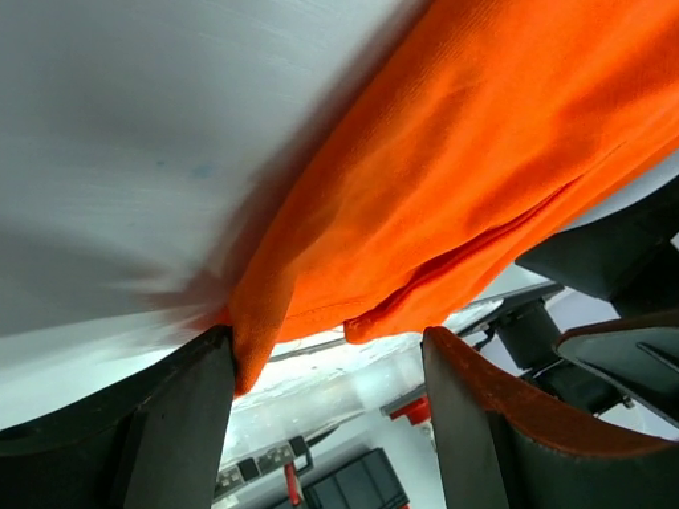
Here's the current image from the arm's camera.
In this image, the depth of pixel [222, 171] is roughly 9.9 cm.
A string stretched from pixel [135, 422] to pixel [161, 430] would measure 1.0 cm.
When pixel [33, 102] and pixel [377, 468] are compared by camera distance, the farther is pixel [377, 468].
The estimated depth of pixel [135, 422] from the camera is 7.7 cm.
